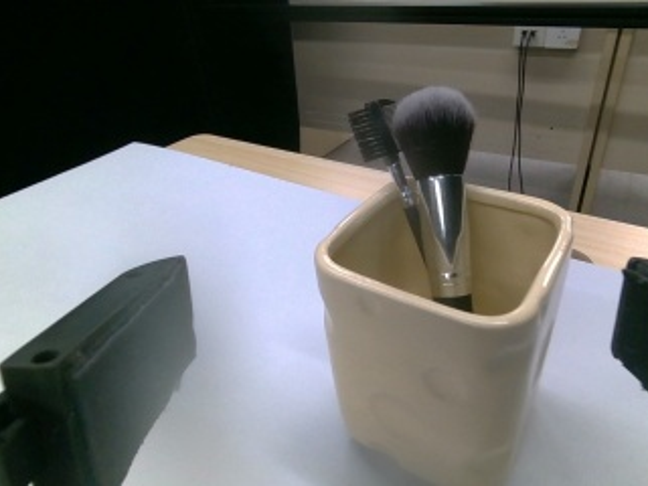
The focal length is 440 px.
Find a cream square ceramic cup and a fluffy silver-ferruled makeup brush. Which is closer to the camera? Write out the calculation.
Cream square ceramic cup: pixel (438, 365), depth ≈ 14.4 cm
Fluffy silver-ferruled makeup brush: pixel (432, 118), depth ≈ 17.6 cm
Compare the depths: 14.4 < 17.6
Closer: cream square ceramic cup
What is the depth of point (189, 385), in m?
0.25
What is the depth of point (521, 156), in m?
1.43
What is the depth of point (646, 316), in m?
0.08
